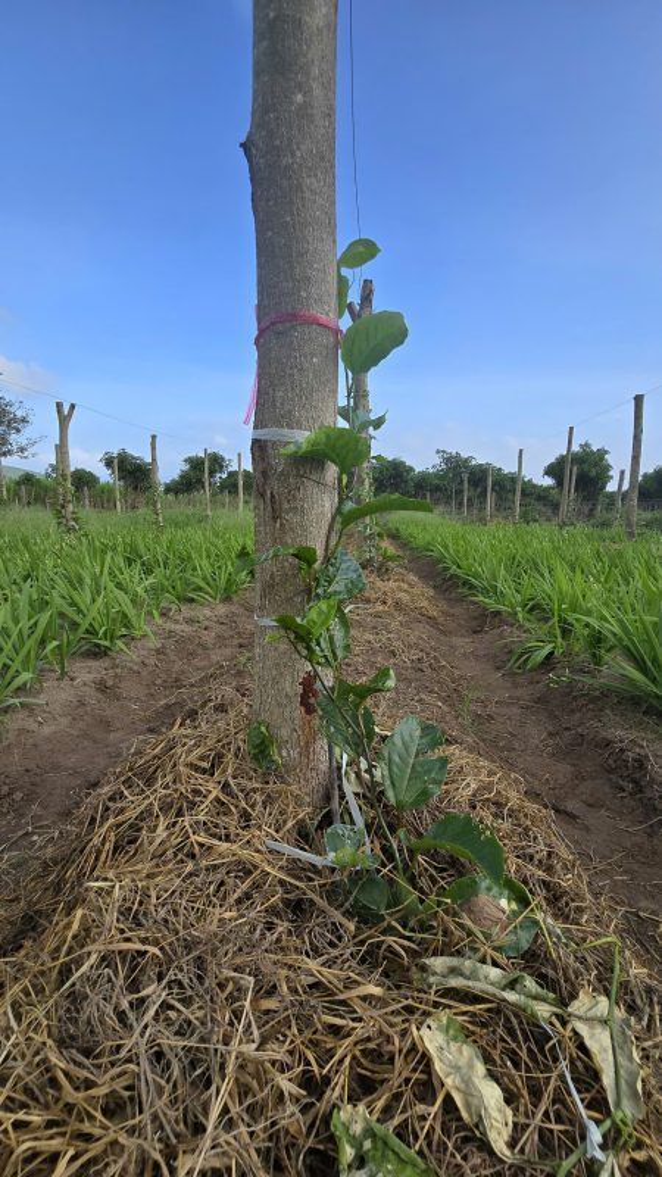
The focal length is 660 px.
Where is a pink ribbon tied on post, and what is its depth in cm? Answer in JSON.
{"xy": [275, 322], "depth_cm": 95.0}
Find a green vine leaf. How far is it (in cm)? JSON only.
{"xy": [409, 767], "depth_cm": 90.0}
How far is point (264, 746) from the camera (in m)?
0.98
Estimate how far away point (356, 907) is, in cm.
86.5
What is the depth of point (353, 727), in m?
0.91
